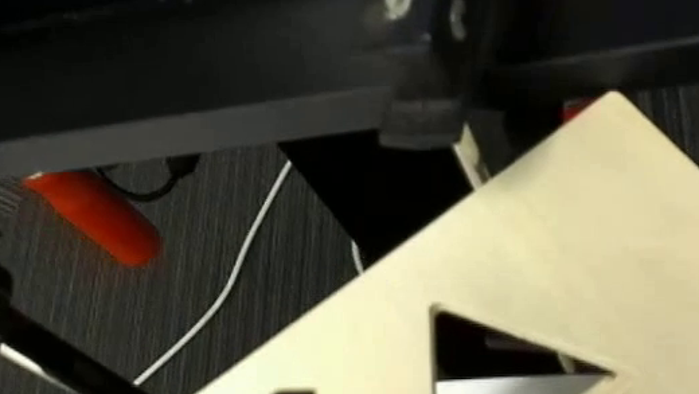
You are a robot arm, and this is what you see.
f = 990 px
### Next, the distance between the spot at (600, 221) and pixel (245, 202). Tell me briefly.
Estimated: 49.2 in.

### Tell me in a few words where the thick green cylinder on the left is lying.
It's orange-red, not green; on the floor.

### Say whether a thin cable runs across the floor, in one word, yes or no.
Yes

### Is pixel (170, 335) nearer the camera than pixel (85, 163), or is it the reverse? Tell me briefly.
Should be pixel (85, 163).

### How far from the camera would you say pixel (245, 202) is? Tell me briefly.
Roughly 56.4 in.

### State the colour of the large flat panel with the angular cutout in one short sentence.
The panel is cream-coloured.

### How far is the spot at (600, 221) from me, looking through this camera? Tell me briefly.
It's about 7.8 in away.

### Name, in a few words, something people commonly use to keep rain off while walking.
An umbrella

